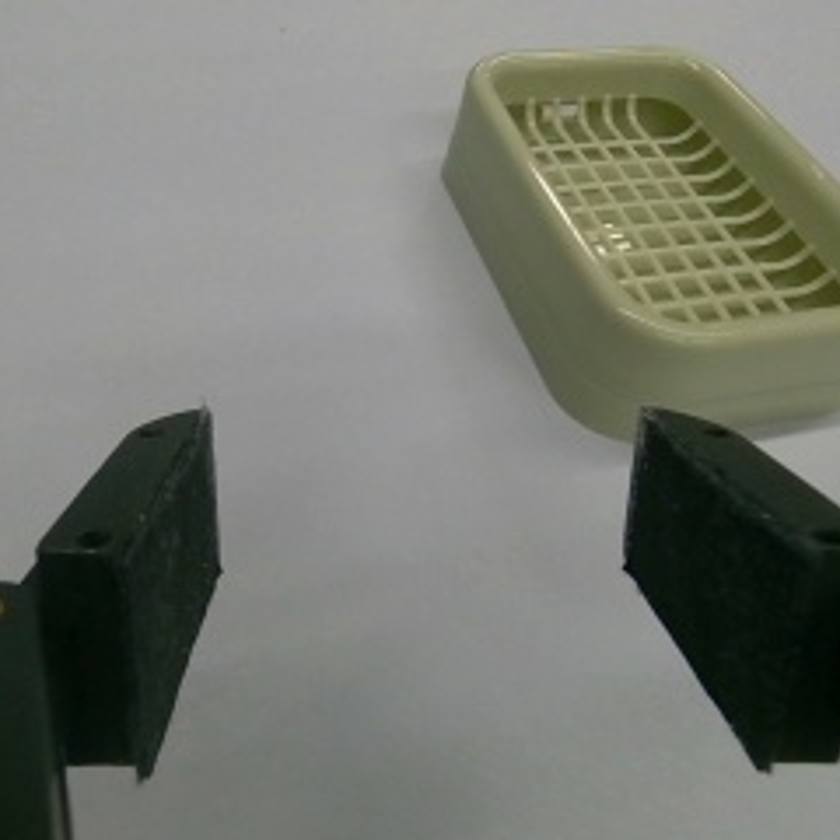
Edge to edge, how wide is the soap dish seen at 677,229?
0.130 m
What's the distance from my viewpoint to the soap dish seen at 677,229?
0.205 m
